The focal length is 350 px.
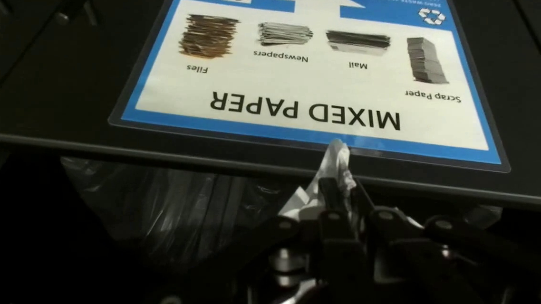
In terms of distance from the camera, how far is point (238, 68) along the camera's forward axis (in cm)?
29.2

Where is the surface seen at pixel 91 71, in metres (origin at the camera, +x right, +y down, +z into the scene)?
(-0.140, -0.063, 0.277)

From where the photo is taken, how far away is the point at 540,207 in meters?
0.25

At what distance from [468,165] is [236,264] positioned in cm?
22.0

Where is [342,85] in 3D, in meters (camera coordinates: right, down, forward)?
(0.060, -0.055, 0.289)

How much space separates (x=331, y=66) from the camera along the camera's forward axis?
302 mm

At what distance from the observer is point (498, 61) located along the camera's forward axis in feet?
1.07

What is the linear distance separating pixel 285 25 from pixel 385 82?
0.11 m

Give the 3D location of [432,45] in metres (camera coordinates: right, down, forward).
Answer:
(0.154, -0.101, 0.330)

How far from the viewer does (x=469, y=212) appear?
306 mm

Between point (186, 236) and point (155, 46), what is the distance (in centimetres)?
35.6

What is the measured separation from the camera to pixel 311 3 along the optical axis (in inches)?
13.90

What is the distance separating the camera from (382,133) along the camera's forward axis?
0.26 meters

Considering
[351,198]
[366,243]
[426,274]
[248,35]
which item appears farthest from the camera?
[248,35]

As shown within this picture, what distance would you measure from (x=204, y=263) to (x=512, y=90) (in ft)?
1.05

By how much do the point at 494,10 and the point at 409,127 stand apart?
0.22 m

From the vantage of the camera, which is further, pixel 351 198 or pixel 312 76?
pixel 312 76

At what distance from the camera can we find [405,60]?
0.32 metres

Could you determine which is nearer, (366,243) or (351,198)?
(366,243)

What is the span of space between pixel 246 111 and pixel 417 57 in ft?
0.56

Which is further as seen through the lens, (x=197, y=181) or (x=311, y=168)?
(x=197, y=181)

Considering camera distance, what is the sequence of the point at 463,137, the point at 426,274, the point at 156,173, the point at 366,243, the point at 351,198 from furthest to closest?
the point at 156,173 → the point at 463,137 → the point at 351,198 → the point at 366,243 → the point at 426,274

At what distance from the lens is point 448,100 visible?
29.0cm
